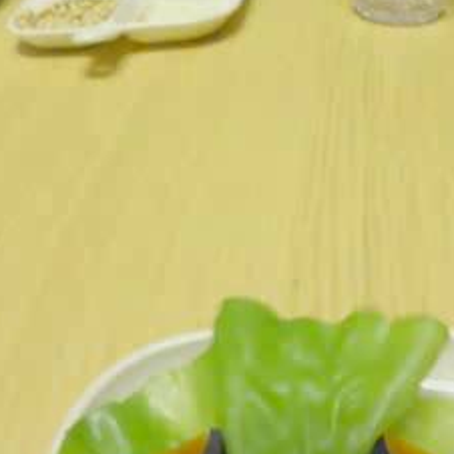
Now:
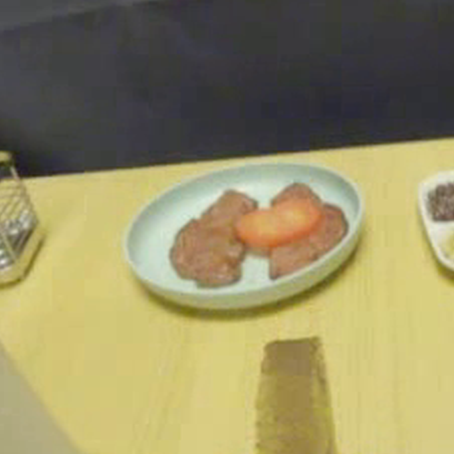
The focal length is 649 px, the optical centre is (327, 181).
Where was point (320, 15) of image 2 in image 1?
out of view
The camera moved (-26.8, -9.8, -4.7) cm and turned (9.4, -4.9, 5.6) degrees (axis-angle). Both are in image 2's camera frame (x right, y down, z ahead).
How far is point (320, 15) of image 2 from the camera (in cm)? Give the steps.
Same point in image 1: out of view, so can't triangulate
Depth ≈ 74.0 cm
